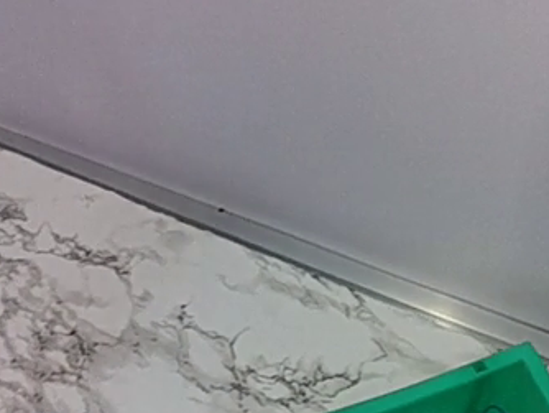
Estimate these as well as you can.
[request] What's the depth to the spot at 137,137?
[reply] 0.501 m
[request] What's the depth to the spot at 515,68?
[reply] 0.269 m
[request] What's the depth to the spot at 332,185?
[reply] 0.409 m
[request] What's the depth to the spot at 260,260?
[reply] 0.452 m
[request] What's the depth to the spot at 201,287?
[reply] 0.441 m
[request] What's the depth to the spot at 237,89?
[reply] 0.393 m
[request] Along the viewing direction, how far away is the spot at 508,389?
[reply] 0.301 m
